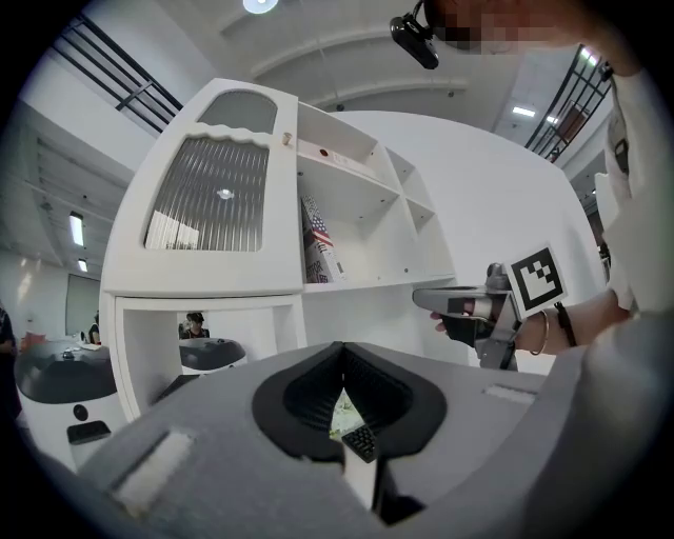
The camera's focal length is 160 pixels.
depth of point column 486, row 244
Use a full sentence. Answer: As far as I can tell, point column 486, row 244 is 58.1cm from the camera.
Point column 334, row 267 is it farther from camera than point column 404, row 232? (yes/no) Answer: no
Where along the depth axis is point column 407, row 218, counting from the camera? Use a full sentence. Answer: From where the picture was taken, point column 407, row 218 is about 51.2cm away.
Camera distance of point column 365, row 283? Use a full sentence. Answer: The depth at point column 365, row 283 is 32.6cm.
